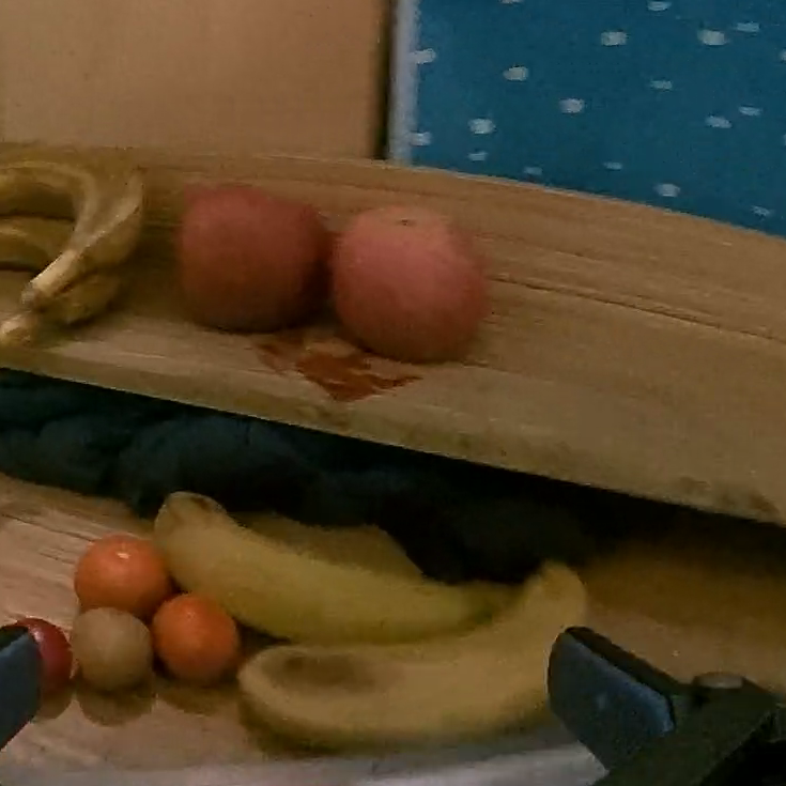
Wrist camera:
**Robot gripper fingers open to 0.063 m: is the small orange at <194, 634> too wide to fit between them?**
no

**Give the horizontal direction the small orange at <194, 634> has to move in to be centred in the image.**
right

